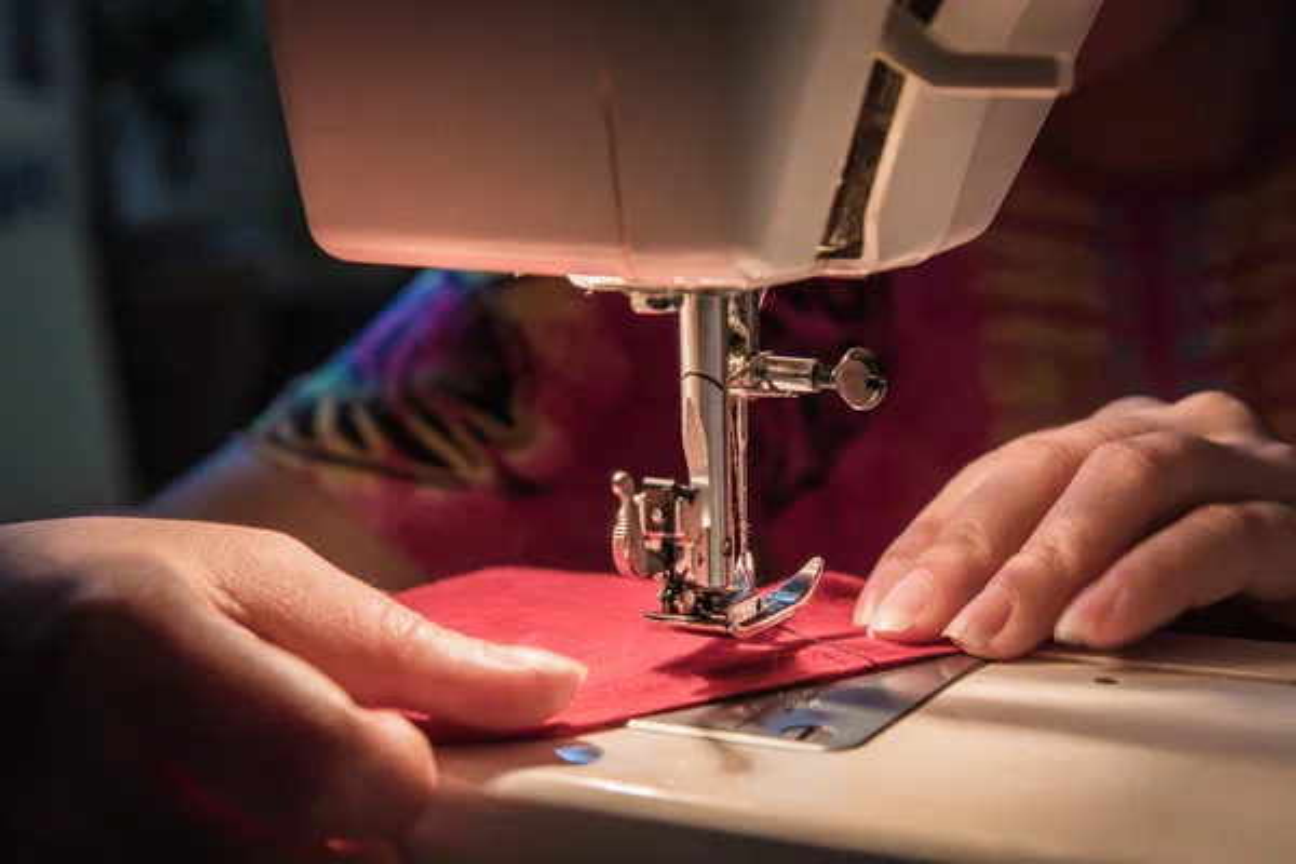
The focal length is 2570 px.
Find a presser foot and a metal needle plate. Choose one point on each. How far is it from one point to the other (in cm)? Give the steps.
Presser foot: at (685, 564), depth ≈ 48.7 cm
Metal needle plate: at (815, 711), depth ≈ 47.6 cm
Offset in the image plane ≈ 3.6 cm
Depth offset = 48.7 - 47.6 = 1.1 cm
Straight-line distance = √(offset in the image plane² + depth offset²) = √(3.6² + 1.1²) = 3.8 cm
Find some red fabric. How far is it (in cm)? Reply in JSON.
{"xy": [651, 651], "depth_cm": 50.5}
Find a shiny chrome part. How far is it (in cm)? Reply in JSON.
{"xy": [720, 474], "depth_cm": 48.5}
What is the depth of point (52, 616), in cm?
44.0
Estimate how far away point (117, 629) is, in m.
0.435
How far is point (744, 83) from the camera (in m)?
0.432
